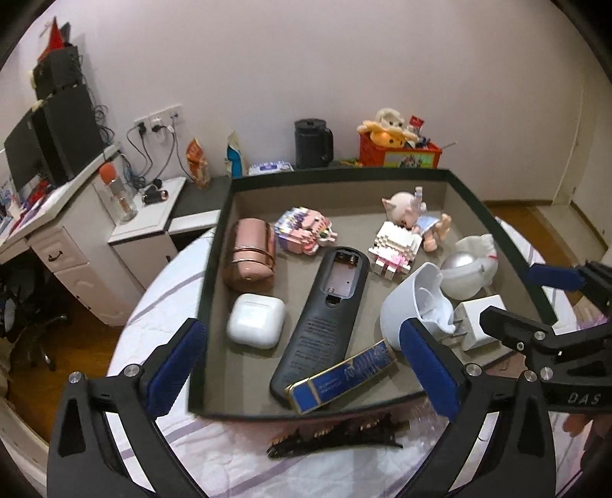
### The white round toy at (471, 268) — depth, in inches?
6.2in.

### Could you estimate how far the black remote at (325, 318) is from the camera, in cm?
17.4cm.

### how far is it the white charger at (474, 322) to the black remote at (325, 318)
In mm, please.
126mm.

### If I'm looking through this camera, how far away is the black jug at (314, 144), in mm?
855mm.

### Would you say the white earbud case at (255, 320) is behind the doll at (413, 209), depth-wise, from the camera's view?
No.

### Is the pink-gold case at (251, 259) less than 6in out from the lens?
No.

